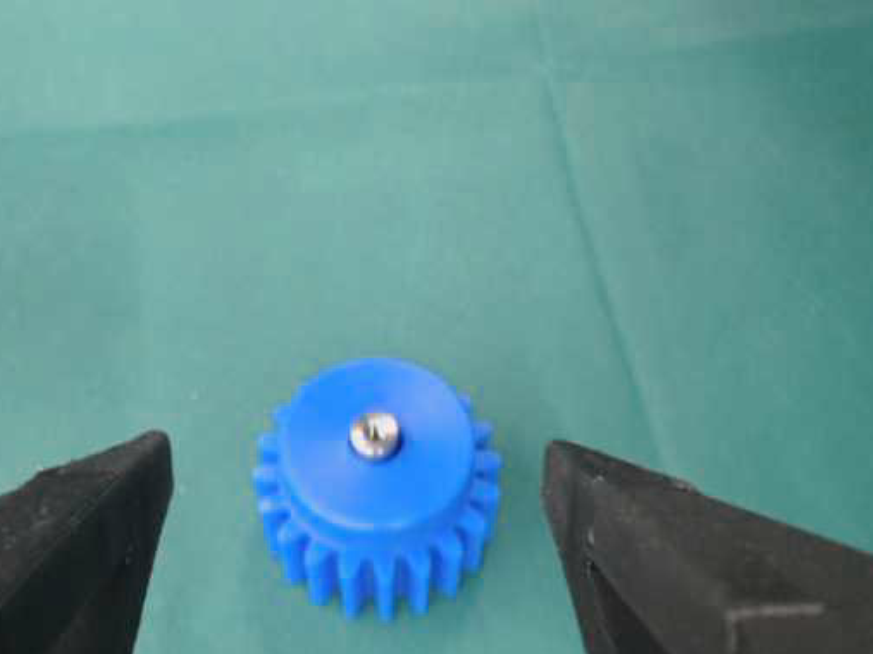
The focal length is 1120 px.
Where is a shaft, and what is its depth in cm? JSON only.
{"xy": [374, 432], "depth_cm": 27.8}
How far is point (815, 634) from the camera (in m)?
0.09
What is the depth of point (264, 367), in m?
0.34
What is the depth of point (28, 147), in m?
0.39
